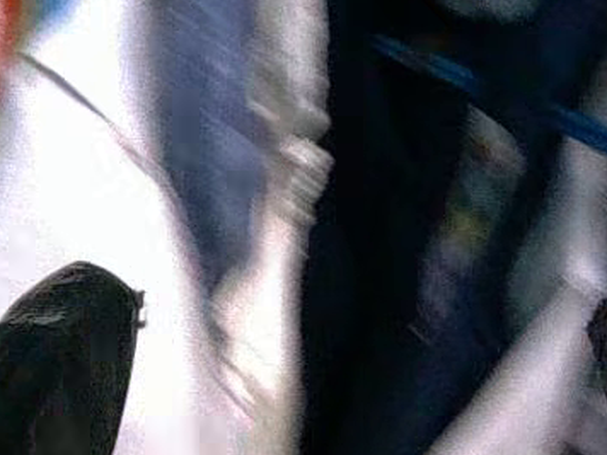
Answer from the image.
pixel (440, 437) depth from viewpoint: 0.253 metres.
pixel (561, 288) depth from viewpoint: 0.247 metres.
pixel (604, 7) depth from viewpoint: 0.248 metres.
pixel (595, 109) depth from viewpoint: 0.245 metres.
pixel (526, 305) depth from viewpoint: 0.257 metres.
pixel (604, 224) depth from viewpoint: 0.250 metres.
